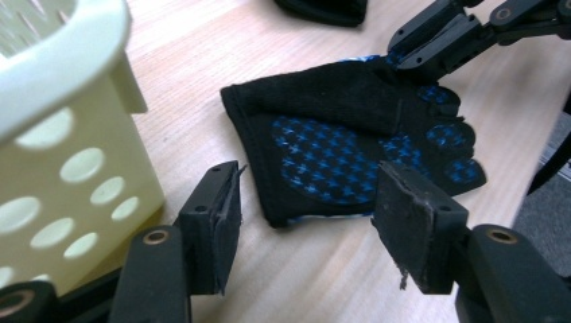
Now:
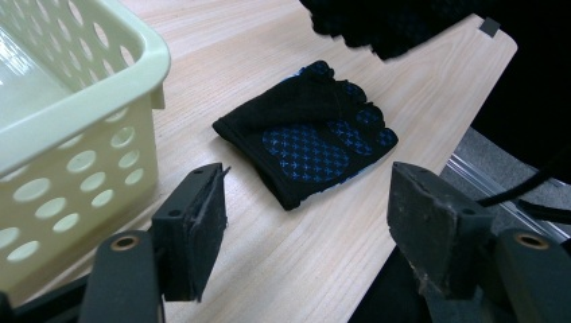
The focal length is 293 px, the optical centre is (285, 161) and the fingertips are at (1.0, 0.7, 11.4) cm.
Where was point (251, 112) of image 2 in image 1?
[270, 88]
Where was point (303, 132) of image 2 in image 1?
[336, 132]
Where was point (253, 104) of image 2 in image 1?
[281, 79]
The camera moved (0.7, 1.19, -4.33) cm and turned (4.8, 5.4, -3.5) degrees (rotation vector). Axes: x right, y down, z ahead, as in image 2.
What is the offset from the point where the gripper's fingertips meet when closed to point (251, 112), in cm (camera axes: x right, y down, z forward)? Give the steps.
Match in image 1: (270, 88)
Lens distortion: small
With the camera's turn undone = (270, 88) rotated by (-4.8, -5.4, 3.5) degrees = (246, 111)
Parallax in x = 246 - 251 = -5 px, too small to triangulate
Estimated depth ≈ 17.4 cm
Right of the camera = (x - centre x) · depth / focal length = (251 - 285) · 17.4 / 293 = -2.0 cm
Down from the camera = (y - centre y) · depth / focal length = (112 - 161) · 17.4 / 293 = -2.9 cm
Offset = (right, down, depth) - fingertips = (-2.0, -2.9, 17.4) - (1.0, 0.7, 11.4) = (-3.0, -3.6, 6.0) cm
Is that point where the fingertips would close? no
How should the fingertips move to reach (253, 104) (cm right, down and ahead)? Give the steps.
Match in image 1: (281, 79)
Lens distortion: small
With the camera's turn undone = (281, 79) rotated by (-4.8, -5.4, 3.5) degrees = (258, 104)
Parallax in x = 258 - 253 = 5 px, too small to triangulate
Estimated depth ≈ 17.9 cm
Right of the camera = (x - centre x) · depth / focal length = (253 - 285) · 17.9 / 293 = -2.0 cm
Down from the camera = (y - centre y) · depth / focal length = (104 - 161) · 17.9 / 293 = -3.5 cm
Offset = (right, down, depth) - fingertips = (-2.0, -3.5, 17.9) - (1.0, 0.7, 11.4) = (-3.0, -4.2, 6.5) cm
Is that point where the fingertips would close? no
